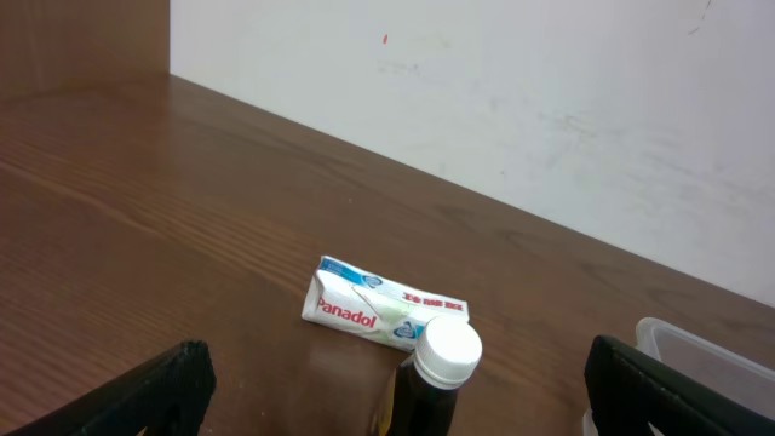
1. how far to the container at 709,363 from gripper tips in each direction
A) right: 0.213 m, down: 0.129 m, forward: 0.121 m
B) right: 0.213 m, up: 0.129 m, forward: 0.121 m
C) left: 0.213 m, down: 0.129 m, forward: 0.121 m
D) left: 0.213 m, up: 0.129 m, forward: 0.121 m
A
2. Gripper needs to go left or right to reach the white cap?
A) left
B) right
B
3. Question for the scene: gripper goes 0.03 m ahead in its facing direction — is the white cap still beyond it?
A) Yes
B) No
A
